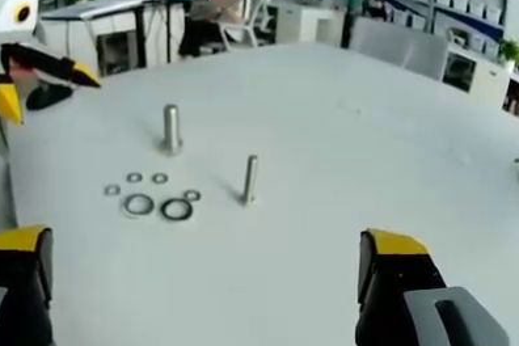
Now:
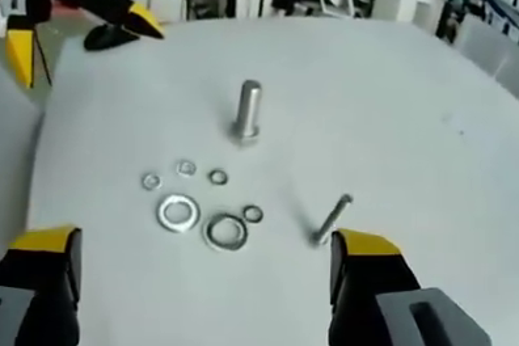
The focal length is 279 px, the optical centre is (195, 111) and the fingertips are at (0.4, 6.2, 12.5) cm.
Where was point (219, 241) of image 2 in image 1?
[171, 216]
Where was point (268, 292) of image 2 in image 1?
[218, 241]
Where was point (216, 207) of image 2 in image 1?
[164, 196]
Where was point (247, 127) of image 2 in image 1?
[173, 140]
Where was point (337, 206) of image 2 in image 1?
[248, 168]
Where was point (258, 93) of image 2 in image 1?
[176, 112]
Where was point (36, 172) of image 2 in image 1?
[16, 204]
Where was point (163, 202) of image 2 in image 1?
[124, 201]
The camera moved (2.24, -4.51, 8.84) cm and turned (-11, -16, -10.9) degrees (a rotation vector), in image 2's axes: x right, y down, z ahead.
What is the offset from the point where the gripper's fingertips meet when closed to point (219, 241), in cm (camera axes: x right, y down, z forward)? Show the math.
In image 1: (171, 216)
Lens distortion: significant, but it mostly cancels in the depth
With the camera's turn undone = (171, 216) rotated by (11, 16, 10.9) degrees = (235, 160)
Shift in y = 160 - 241 = -81 px
Pixels from centre = 160 - 111 = 49 px
Depth = (focal length × move down - pixels from centre × move ahead) / shift = (279 × (-4.51) - 49 × 8.84) / (-81) = (-1258.29 - 433.16) / (-81) = -1691.45 / (-81) = 20.9 cm
Right of the camera ≈ 1.9 cm
Down from the camera ≈ 10.6 cm
From the fingertips = (right, down, depth) - fingertips = (1.9, 10.6, 20.9) - (0.4, 6.2, 12.5) = (1.5, 4.4, 8.4) cm
Would closing now pinch that exact spot? no
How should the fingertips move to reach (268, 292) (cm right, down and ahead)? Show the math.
In image 1: (218, 241)
Lens distortion: too large to triangulate
Depth by eye ≈ 16.4 cm
Right of the camera ≈ 5.2 cm
Down from the camera ≈ 13.0 cm
From the fingertips = (right, down, depth) - fingertips = (5.2, 13.0, 16.4) - (0.4, 6.2, 12.5) = (4.8, 6.8, 3.9) cm
Would closing now pinch that exact spot? no
